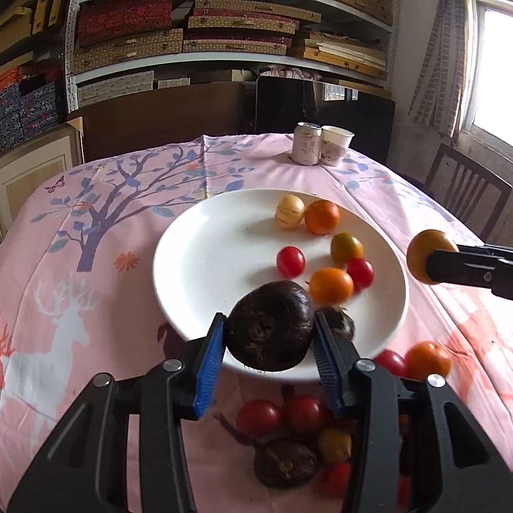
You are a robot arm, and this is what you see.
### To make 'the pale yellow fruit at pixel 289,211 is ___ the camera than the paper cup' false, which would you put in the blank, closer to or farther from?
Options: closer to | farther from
farther from

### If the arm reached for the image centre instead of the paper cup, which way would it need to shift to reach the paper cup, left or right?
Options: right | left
right

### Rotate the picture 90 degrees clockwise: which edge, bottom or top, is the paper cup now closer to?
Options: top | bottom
bottom

